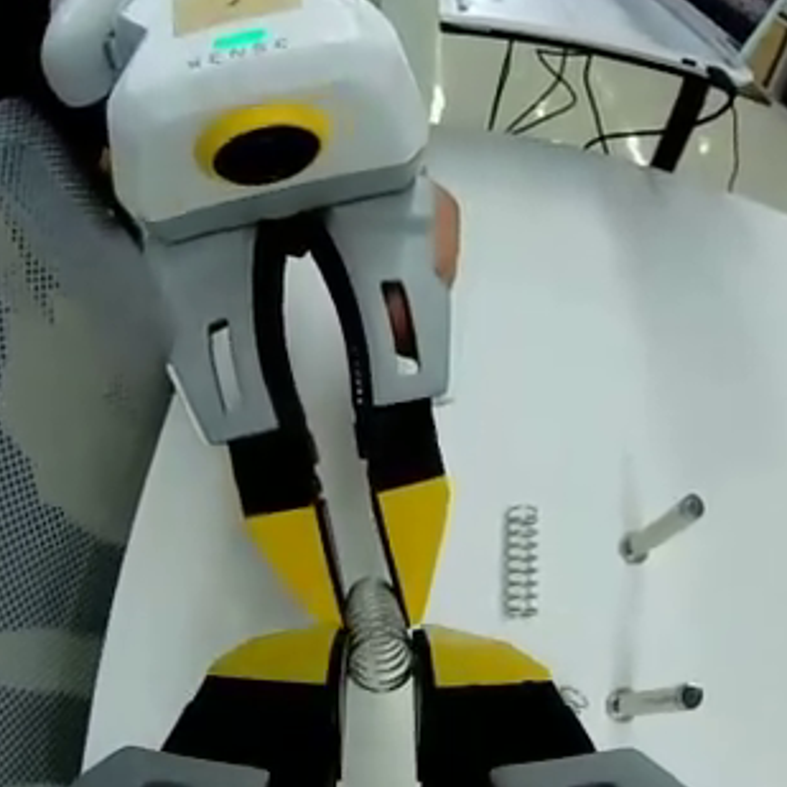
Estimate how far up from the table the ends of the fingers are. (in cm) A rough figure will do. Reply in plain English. To bring its tips level with the table, the hand must descend 10 centimetres.
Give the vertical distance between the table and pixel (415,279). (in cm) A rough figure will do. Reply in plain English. Measured up from the table, pixel (415,279) is at 13 centimetres.
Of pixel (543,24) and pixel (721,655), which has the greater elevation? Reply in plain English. The one that's higher is pixel (543,24).
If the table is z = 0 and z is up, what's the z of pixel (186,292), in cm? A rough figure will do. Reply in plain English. Measured up from the table, pixel (186,292) is at 13 centimetres.
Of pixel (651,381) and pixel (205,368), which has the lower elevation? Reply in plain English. Of pixel (651,381) and pixel (205,368), pixel (651,381) is lower.
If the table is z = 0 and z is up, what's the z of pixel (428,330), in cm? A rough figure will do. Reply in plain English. Pixel (428,330) is 13 centimetres above the table.
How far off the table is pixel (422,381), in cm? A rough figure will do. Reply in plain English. Pixel (422,381) is 12 centimetres above the table.
